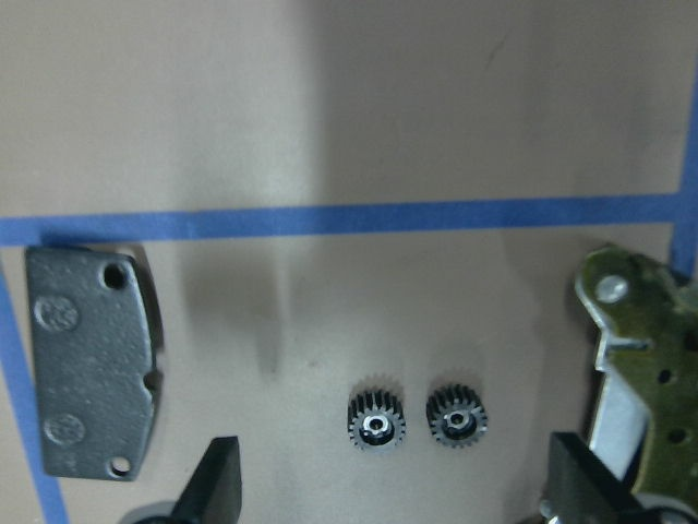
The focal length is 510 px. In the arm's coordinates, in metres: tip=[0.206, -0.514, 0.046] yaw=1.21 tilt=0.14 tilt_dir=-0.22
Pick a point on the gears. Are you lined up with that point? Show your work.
Gears: pixel (376, 416)
Going straight down, the gripper lands at: (384, 399)
Error right in the picture ≈ -0.003 m
Error up in the picture ≈ -0.006 m
Picture right, in the arm's axes = (cos(yaw), sin(yaw)) = (cos(1.21), sin(1.21)) = (0.353, 0.936)
Picture up, in the arm's axes = (-sin(yaw), cos(yaw)) = (-0.936, 0.353)
Move = error right × picture right + error up × picture up = -0.003 × (0.353, 0.936) + (-0.006) × (-0.936, 0.353) = (0.005, -0.005) m
Goal = tip + move = (0.206, -0.514) + (0.005, -0.005) = (0.211, -0.519) m
Length of the move = √(0.005² + (-0.005)²) = 0.007 m
Lined up (within 0.02 m)? 0.007 < 0.02, so yes
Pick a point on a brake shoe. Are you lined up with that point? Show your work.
Brake shoe: pixel (642, 372)
Going straight down, the gripper lands at: (384, 399)
Error right in the picture ≈ 0.088 m
Error up in the picture ≈ 0.014 m
Picture right, in the arm's axes = (cos(yaw), sin(yaw)) = (cos(1.21), sin(1.21)) = (0.353, 0.936)
Picture up, in the arm's axes = (-sin(yaw), cos(yaw)) = (-0.936, 0.353)
Move = error right × picture right + error up × picture up = 0.088 × (0.353, 0.936) + 0.014 × (-0.936, 0.353) = (0.018, 0.087) m
Goal = tip + move = (0.206, -0.514) + (0.018, 0.087) = (0.224, -0.427) m
Length of the move = √(0.018² + 0.087²) = 0.089 m
Lined up (within 0.02 m)? 0.089 ≥ 0.02, so no
